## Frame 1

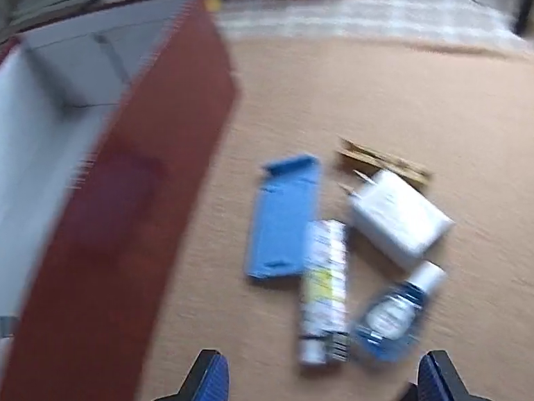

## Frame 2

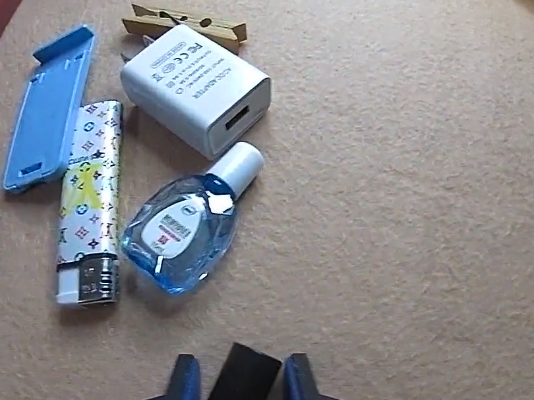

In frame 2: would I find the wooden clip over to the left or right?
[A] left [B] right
[A] left
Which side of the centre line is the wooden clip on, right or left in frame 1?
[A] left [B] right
[B] right
